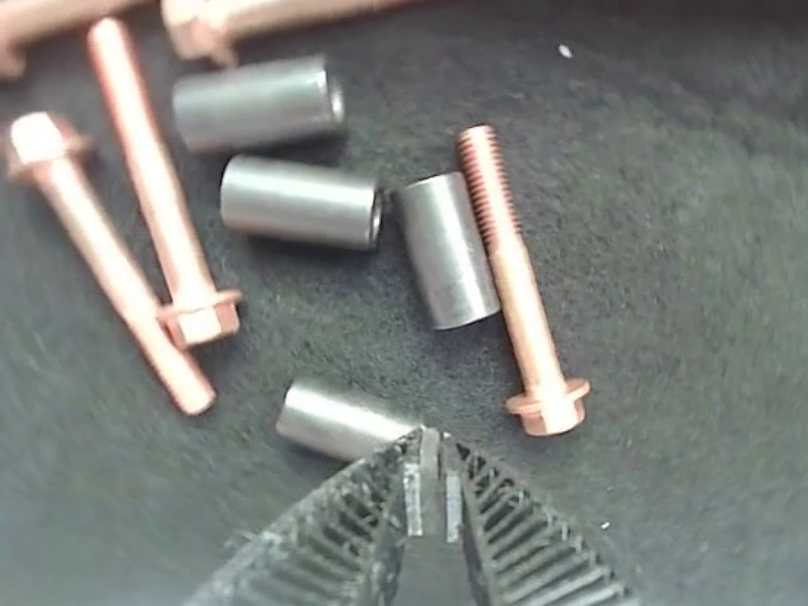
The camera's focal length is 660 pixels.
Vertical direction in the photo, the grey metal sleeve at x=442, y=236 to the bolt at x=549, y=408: down.
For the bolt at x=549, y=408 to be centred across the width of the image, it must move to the left.
